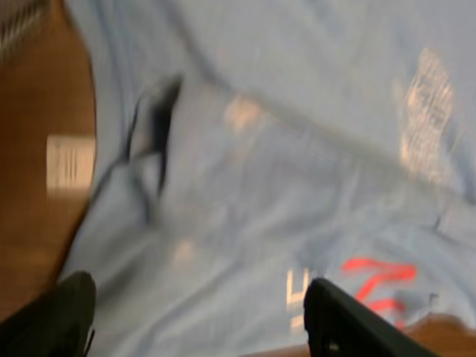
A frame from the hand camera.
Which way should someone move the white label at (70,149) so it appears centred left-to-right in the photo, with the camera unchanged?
Right.
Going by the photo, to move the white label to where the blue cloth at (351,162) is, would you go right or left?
Right.
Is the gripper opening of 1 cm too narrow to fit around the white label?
Yes.
